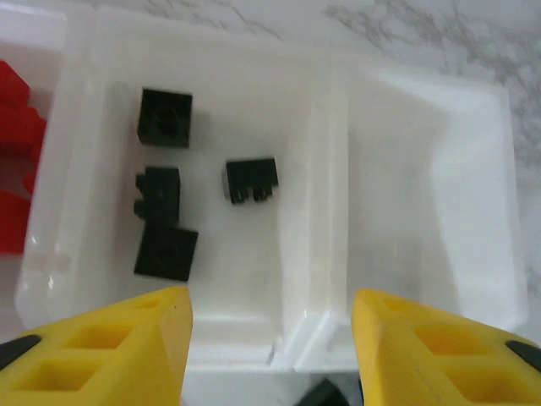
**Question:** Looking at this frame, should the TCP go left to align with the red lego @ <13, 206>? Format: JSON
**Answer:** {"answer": true}

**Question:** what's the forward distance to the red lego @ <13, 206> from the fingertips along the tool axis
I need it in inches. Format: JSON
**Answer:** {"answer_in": 3.2}

